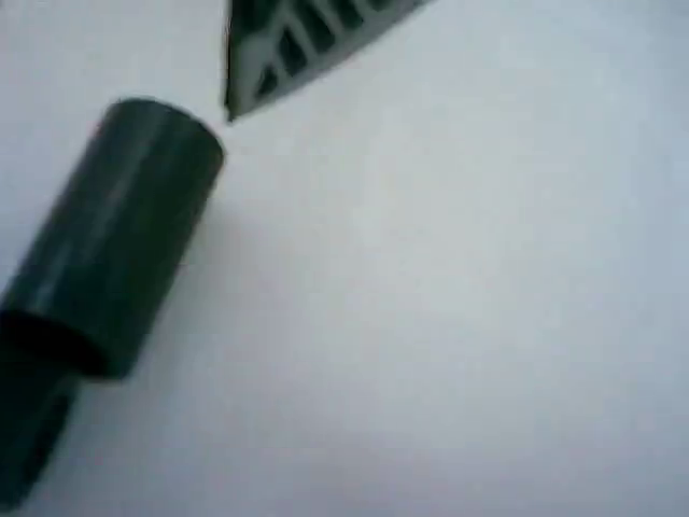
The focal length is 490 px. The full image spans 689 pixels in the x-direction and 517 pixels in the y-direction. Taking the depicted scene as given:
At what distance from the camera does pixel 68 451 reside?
0.304 ft

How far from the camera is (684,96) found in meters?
0.125

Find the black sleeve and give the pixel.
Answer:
(118,226)

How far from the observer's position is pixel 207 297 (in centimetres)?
9.8

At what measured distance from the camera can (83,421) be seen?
0.307 feet

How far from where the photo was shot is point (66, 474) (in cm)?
9.3

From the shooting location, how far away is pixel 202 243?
9.9cm
